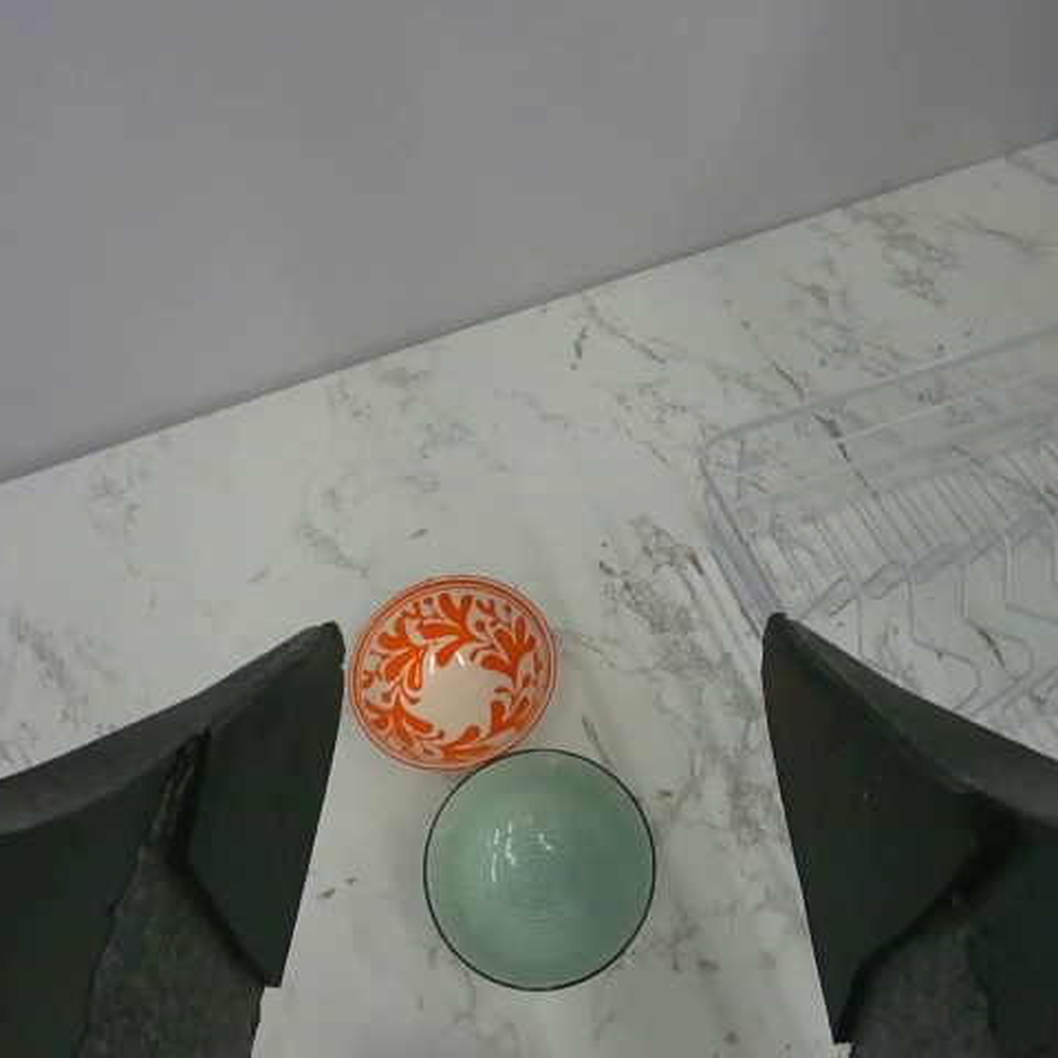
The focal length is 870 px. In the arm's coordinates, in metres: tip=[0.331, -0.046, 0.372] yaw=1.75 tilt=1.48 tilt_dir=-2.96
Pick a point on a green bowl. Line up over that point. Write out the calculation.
Green bowl: pixel (538, 867)
Going straight down, the gripper lands at: (608, 942)
Gap right in the picture ≈ -0.036 m
Gap up in the picture ≈ 0.043 m
Picture right, in the arm's axes = (cos(yaw), sin(yaw)) = (cos(1.75), sin(1.75)) = (-0.178, 0.984)
Picture up, in the arm's axes = (-sin(yaw), cos(yaw)) = (-0.984, -0.178)
Move = gap right × picture right + gap up × picture up = -0.036 × (-0.178, 0.984) + 0.043 × (-0.984, -0.178) = (-0.036, -0.043) m
Goal = tip + move = (0.331, -0.046) + (-0.036, -0.043) = (0.295, -0.089) m
Length of the move = √((-0.036)² + (-0.043)²) = 0.056 m
Lined up before moving (within 0.02 m)? 0.056 ≥ 0.02, so no
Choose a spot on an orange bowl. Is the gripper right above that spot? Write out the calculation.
Orange bowl: pixel (455, 668)
Going straight down, the gripper lands at: (608, 942)
Gap right in the picture ≈ -0.087 m
Gap up in the picture ≈ 0.159 m
Picture right, in the arm's axes = (cos(yaw), sin(yaw)) = (cos(1.75), sin(1.75)) = (-0.178, 0.984)
Picture up, in the arm's axes = (-sin(yaw), cos(yaw)) = (-0.984, -0.178)
Move = gap right × picture right + gap up × picture up = -0.087 × (-0.178, 0.984) + 0.159 × (-0.984, -0.178) = (-0.141, -0.114) m
Goal = tip + move = (0.331, -0.046) + (-0.141, -0.114) = (0.190, -0.160) m
Length of the move = √((-0.141)² + (-0.114)²) = 0.181 m
Lined up (within 0.02 m)? 0.181 ≥ 0.02, so no
